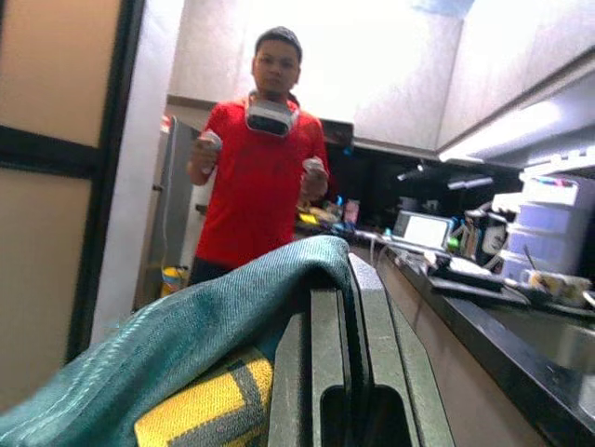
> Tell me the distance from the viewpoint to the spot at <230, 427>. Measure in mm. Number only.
79
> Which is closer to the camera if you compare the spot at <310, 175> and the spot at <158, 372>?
spot at <158, 372>
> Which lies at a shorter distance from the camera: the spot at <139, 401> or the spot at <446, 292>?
spot at <139, 401>
